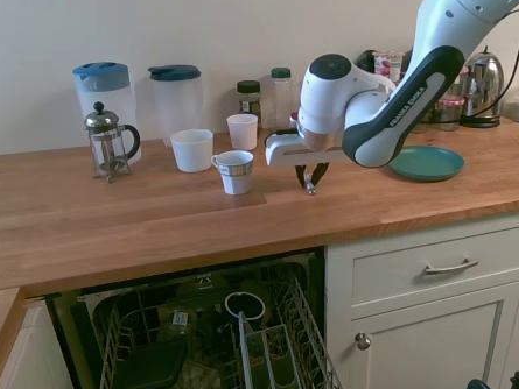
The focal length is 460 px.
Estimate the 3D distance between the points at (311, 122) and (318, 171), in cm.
18.8
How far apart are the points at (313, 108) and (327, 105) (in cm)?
2.8
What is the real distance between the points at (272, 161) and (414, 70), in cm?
36.9
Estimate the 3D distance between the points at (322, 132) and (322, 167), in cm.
15.8
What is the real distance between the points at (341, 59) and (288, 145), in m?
0.201
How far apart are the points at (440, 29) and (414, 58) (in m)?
0.052
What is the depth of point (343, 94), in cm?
78.5
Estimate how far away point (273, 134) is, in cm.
88.3
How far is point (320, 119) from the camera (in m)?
0.821
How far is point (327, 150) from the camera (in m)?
0.938
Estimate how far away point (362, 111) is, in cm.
77.3
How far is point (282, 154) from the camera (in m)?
0.917
